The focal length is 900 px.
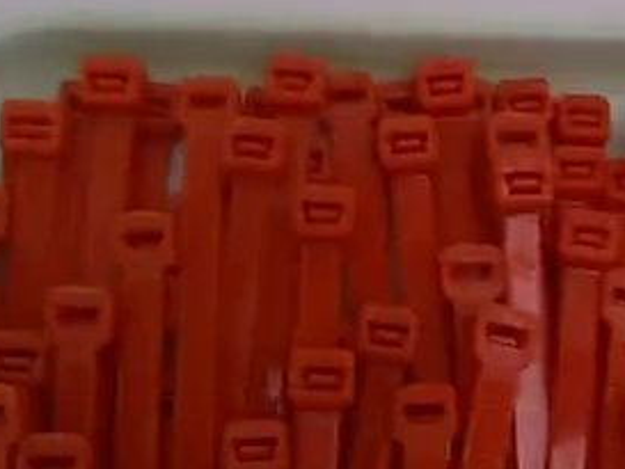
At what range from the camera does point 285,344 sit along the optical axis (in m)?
0.14

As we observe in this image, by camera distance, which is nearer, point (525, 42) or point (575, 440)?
point (575, 440)

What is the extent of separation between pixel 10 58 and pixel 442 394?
8.7cm

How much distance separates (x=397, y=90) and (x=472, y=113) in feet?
0.04

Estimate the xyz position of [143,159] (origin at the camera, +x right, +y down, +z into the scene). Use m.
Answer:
(-0.026, -0.011, 0.147)

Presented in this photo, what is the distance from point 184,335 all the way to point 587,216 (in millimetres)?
63

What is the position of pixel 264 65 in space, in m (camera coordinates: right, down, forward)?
(-0.007, -0.027, 0.149)

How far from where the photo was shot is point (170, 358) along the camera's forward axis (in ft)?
0.44

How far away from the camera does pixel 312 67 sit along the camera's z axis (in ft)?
0.48

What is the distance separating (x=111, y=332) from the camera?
0.13m

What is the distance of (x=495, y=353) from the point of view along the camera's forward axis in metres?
0.13

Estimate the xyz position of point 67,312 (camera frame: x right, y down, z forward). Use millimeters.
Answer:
(-35, 12, 137)

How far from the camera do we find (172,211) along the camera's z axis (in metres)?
0.14

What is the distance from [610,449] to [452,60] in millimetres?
66

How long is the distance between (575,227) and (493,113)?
0.080 ft

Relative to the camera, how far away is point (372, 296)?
13.6 cm

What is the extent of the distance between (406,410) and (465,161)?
0.04 metres

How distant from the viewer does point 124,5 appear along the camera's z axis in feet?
0.52

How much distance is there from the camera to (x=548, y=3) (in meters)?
0.16
